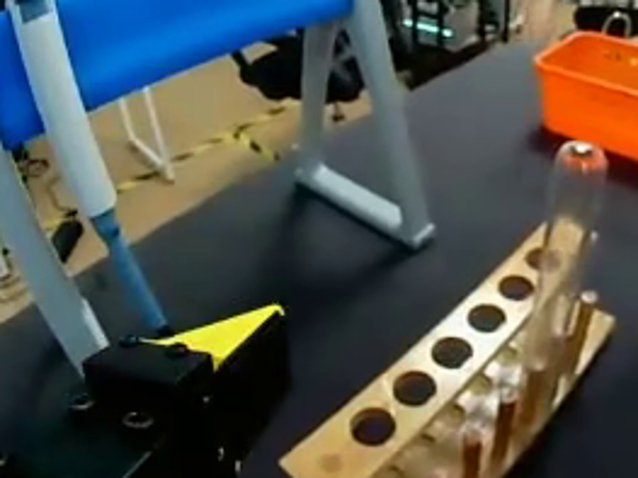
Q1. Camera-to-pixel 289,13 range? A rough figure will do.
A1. Roughly 323 millimetres from the viewpoint.

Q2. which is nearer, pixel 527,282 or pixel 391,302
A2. Pretty sure it's pixel 527,282.

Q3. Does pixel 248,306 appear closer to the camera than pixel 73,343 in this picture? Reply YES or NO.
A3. NO

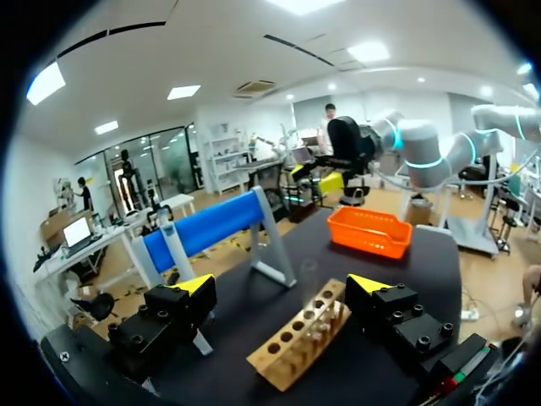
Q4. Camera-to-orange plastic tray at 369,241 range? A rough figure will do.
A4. Roughly 518 millimetres from the viewpoint.

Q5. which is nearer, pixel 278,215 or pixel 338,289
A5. Pretty sure it's pixel 338,289.

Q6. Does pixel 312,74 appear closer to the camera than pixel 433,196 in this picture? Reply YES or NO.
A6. NO

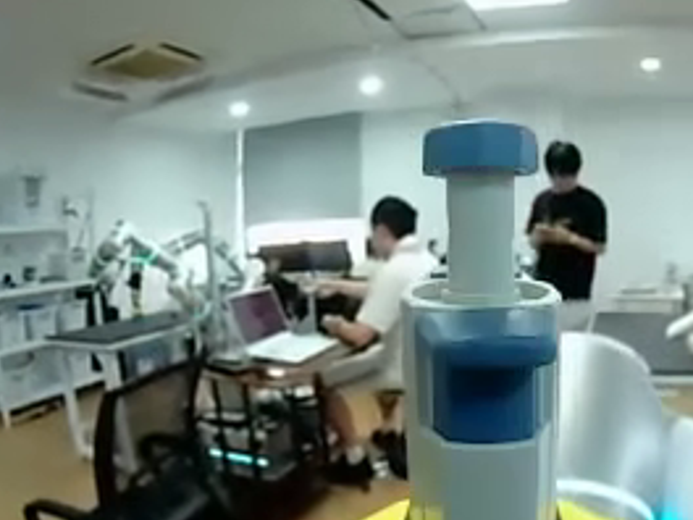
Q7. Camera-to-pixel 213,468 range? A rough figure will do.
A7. Roughly 1504 millimetres from the viewpoint.

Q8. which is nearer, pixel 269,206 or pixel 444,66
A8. Pretty sure it's pixel 444,66.

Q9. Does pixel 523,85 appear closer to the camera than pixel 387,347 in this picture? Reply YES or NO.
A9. NO

